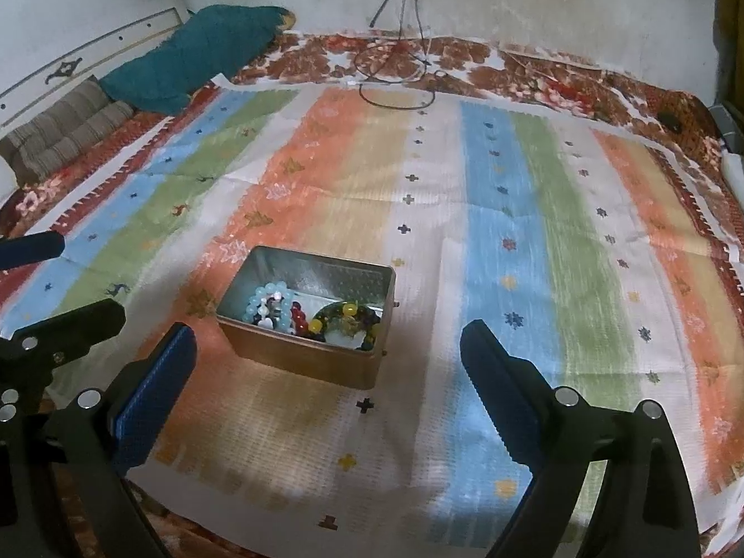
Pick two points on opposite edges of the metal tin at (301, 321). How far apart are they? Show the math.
Real size ≈ 11.0 cm
Opposite edges: (289, 371), (319, 256)
Size in the image = sqrt((319 - 289)^2 + (371 - 256)^2) = 119 px
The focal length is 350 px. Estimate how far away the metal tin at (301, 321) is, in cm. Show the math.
Depth = focal length * real size / size in the image = 350 * 11.0 / 119 = 32.4 cm
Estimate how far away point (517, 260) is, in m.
0.37
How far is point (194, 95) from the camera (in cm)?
79.7
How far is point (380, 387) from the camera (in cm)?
28.0
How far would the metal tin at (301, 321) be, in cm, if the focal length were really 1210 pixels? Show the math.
Depth = focal length * real size / size in the image = 1210 * 11.0 / 119 = 111.8 cm
